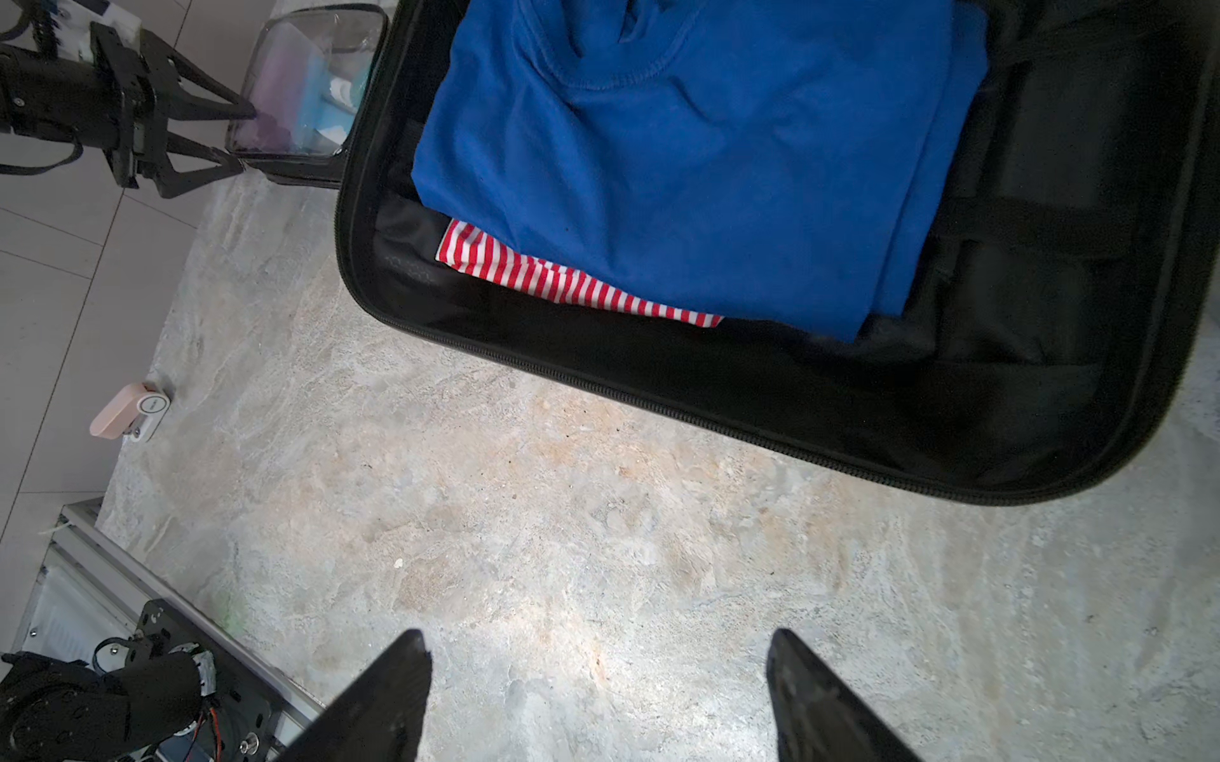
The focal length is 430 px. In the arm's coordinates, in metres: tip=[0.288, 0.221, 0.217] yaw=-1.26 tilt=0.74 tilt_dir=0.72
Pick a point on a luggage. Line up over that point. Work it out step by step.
Luggage: at (993, 398)
Going straight down, the gripper lands at: (687, 551)
Gap right in the image ~ 0.144 m
Gap up in the image ~ 0.071 m
Image right, in the arm's axes = (cos(yaw), sin(yaw)) = (cos(-1.26), sin(-1.26)) = (0.306, -0.952)
Image up, in the arm's axes = (-sin(yaw), cos(yaw)) = (0.952, 0.306)
Move = gap right * image right + gap up * image up = 0.144 * (0.306, -0.952) + 0.071 * (0.952, 0.306) = (0.112, -0.115) m
New position = tip + move = (0.288, 0.221) + (0.112, -0.115) = (0.400, 0.106) m
Length of the move = sqrt(0.112**2 + (-0.115)**2) = 0.161 m
Lined up to begin with (within 0.02 m)? 0.161 >= 0.02, so no
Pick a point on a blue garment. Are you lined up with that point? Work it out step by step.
Blue garment: at (696, 149)
Going straight down, the gripper lands at: (687, 551)
Gap right in the image ~ 0.026 m
Gap up in the image ~ 0.214 m
Image right, in the arm's axes = (cos(yaw), sin(yaw)) = (cos(-1.26), sin(-1.26)) = (0.306, -0.952)
Image up, in the arm's axes = (-sin(yaw), cos(yaw)) = (0.952, 0.306)
Move = gap right * image right + gap up * image up = 0.026 * (0.306, -0.952) + 0.214 * (0.952, 0.306) = (0.212, 0.041) m
New position = tip + move = (0.288, 0.221) + (0.212, 0.041) = (0.500, 0.262) m
Length of the move = sqrt(0.212**2 + 0.041**2) = 0.216 m
Lined up (within 0.02 m)? 0.216 >= 0.02, so no
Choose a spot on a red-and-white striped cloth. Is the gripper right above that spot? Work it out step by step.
Red-and-white striped cloth: at (472, 252)
Going straight down, the gripper lands at: (687, 551)
Gap right in the image ~ -0.116 m
Gap up in the image ~ 0.178 m
Image right, in the arm's axes = (cos(yaw), sin(yaw)) = (cos(-1.26), sin(-1.26)) = (0.306, -0.952)
Image up, in the arm's axes = (-sin(yaw), cos(yaw)) = (0.952, 0.306)
Move = gap right * image right + gap up * image up = -0.116 * (0.306, -0.952) + 0.178 * (0.952, 0.306) = (0.134, 0.165) m
New position = tip + move = (0.288, 0.221) + (0.134, 0.165) = (0.422, 0.386) m
Length of the move = sqrt(0.134**2 + 0.165**2) = 0.213 m
Lined up (within 0.02 m)? 0.213 >= 0.02, so no
